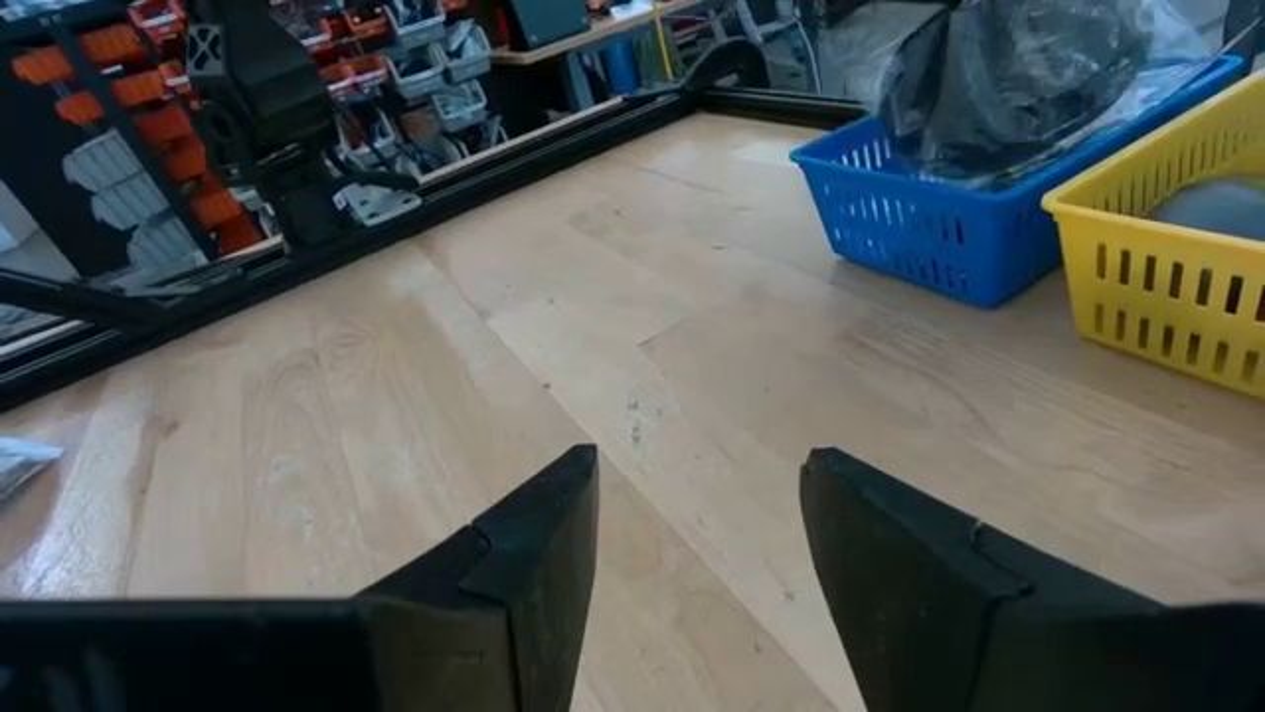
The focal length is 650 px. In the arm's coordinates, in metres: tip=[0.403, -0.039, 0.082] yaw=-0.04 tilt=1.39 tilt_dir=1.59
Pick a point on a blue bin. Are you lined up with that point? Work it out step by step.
Blue bin: pixel (963, 240)
Spot straight below the gripper: below the image
Offset right in the image ≈ 0.103 m
Offset up in the image ≈ 0.149 m
Image right, in the arm's axes = (cos(yaw), sin(yaw)) = (cos(-0.04), sin(-0.04)) = (0.999, -0.040)
Image up, in the arm's axes = (-sin(yaw), cos(yaw)) = (0.040, 0.999)
Move = offset right × image right + offset up × image up = 0.103 × (0.999, -0.040) + 0.149 × (0.040, 0.999) = (0.109, 0.145) m
New position = tip + move = (0.403, -0.039) + (0.109, 0.145) = (0.512, 0.106) m
Length of the move = √(0.109² + 0.145²) = 0.181 m
Lined up (within 0.02 m)? 0.181 ≥ 0.02, so no
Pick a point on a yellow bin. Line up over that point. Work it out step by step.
Yellow bin: pixel (1167, 283)
Spot straight below the gripper: below the image
Offset right in the image ≈ 0.139 m
Offset up in the image ≈ 0.094 m
Image right, in the arm's axes = (cos(yaw), sin(yaw)) = (cos(-0.04), sin(-0.04)) = (0.999, -0.040)
Image up, in the arm's axes = (-sin(yaw), cos(yaw)) = (0.040, 0.999)
Move = offset right × image right + offset up × image up = 0.139 × (0.999, -0.040) + 0.094 × (0.040, 0.999) = (0.143, 0.088) m
New position = tip + move = (0.403, -0.039) + (0.143, 0.088) = (0.546, 0.049) m
Length of the move = √(0.143² + 0.088²) = 0.168 m
Lined up to begin with (within 0.02 m)? 0.168 ≥ 0.02, so no
